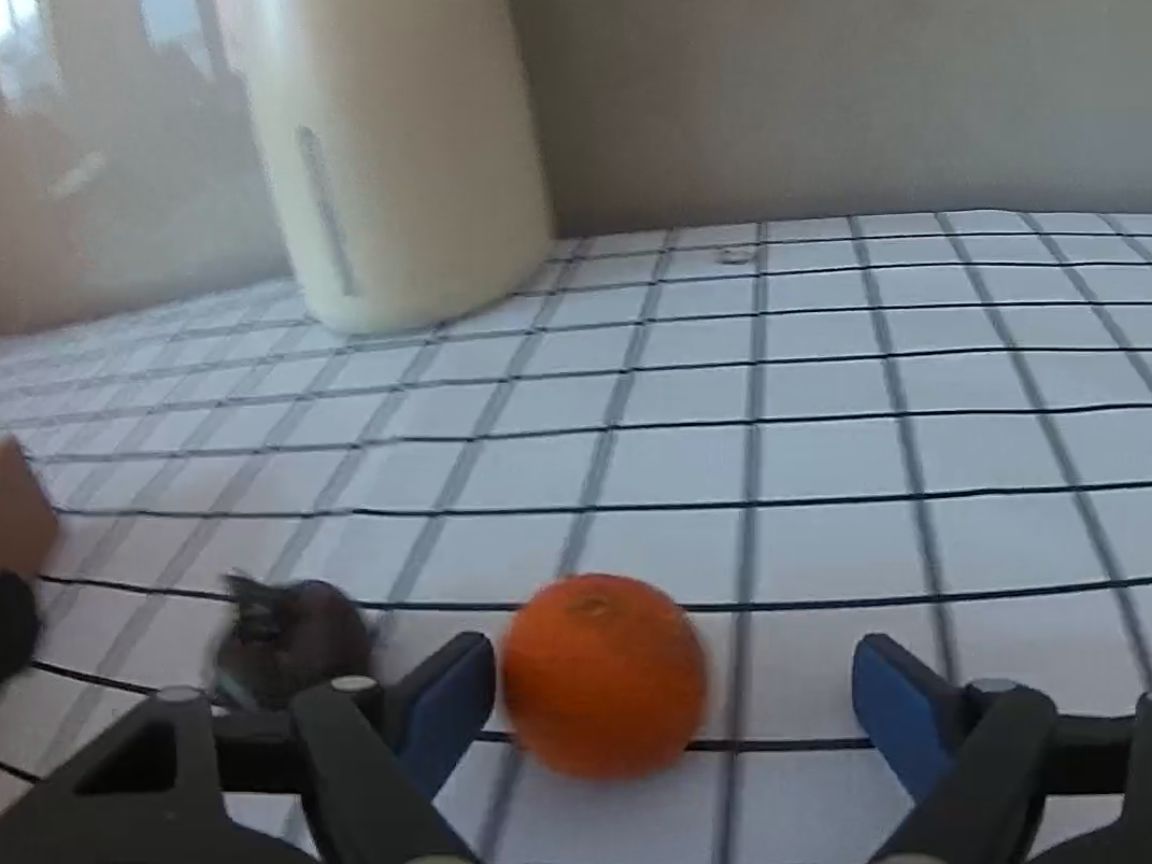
Query: If the hand sits mid-frame, which side of it, right or left, has less room to spare because of the cream thermos jug?
Result: left
Query: Which side, right or left, should the arm veer to avoid clipping the cream thermos jug?
Result: right
Query: If a second camera were placed far out along the first camera's view direction, facing back at it, which object would it see as more distant, the cream thermos jug or the orange at (603,677)?
Result: the orange
Query: If the cream thermos jug and the orange at (603,677) were lined up directly in front of the lens without changing how far each is from it, which would stay fully visible, the orange at (603,677) or the cream thermos jug?
Result: the orange
Query: Sorting the orange at (603,677) and the cream thermos jug by pixel row counted from the top, largest first, which ends up first in the list: the cream thermos jug or the orange at (603,677)?
Result: the orange
